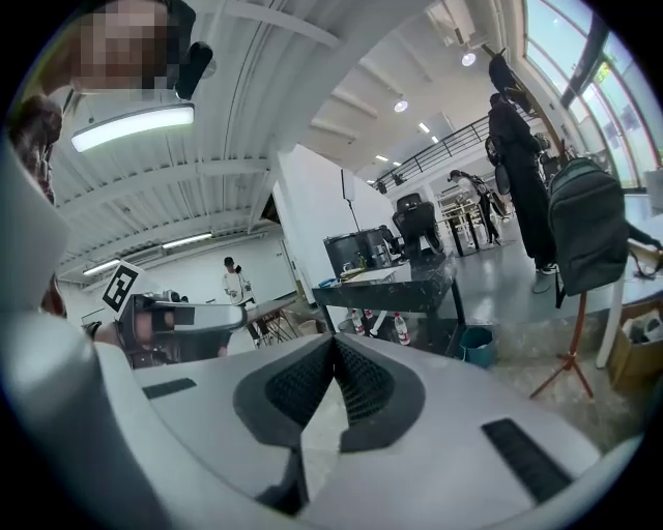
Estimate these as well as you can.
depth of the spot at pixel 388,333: 1.09 meters
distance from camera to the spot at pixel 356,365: 0.08 meters
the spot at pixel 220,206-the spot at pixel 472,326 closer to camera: the spot at pixel 472,326
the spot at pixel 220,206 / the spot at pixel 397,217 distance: 3.50 meters
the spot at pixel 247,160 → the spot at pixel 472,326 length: 3.23 meters
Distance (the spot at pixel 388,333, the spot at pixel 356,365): 1.20 meters
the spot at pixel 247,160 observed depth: 1.98 meters
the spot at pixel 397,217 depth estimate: 1.80 meters
